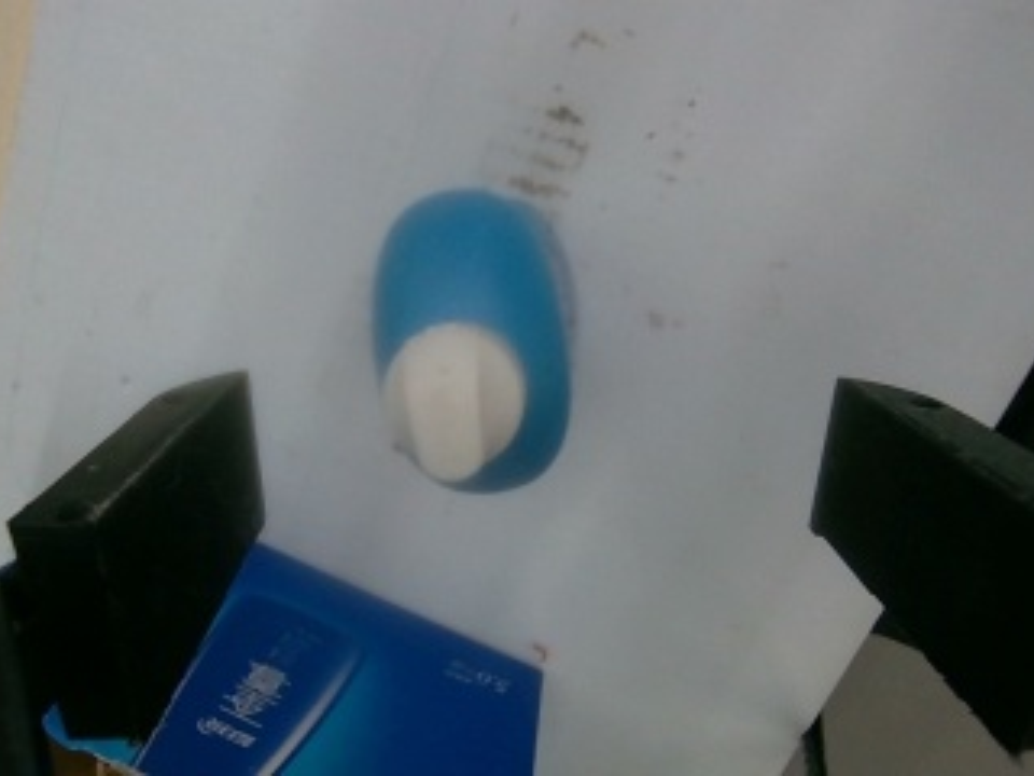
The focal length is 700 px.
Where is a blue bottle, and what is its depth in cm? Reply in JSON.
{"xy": [470, 286], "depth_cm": 17.2}
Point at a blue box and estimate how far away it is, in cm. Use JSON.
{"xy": [334, 687], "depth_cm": 31.1}
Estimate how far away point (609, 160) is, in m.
0.323
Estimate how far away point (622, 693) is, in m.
0.376
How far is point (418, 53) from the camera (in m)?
0.327
